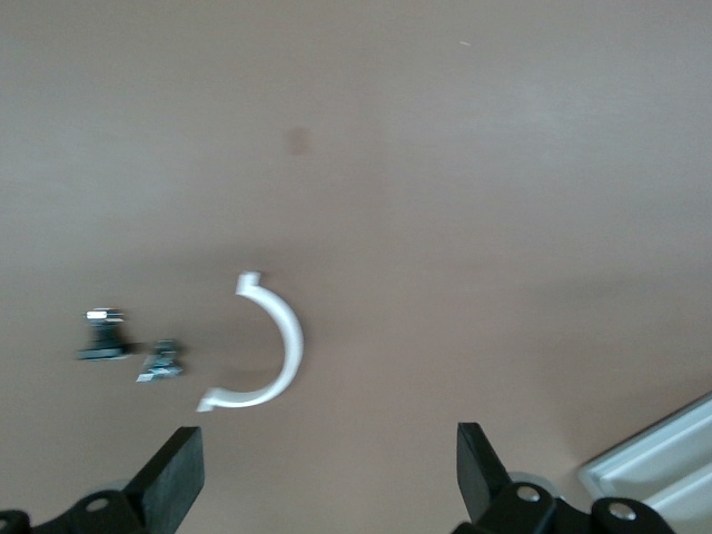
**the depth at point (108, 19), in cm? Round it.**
48 centimetres or so.

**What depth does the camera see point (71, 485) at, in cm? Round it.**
The depth is 60 centimetres.

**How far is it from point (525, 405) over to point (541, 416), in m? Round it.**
Somewhere around 0.03 metres.

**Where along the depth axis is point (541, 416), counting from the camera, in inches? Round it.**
About 22 inches.

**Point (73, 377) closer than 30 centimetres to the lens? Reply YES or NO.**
NO

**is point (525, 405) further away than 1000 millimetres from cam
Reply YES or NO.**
NO

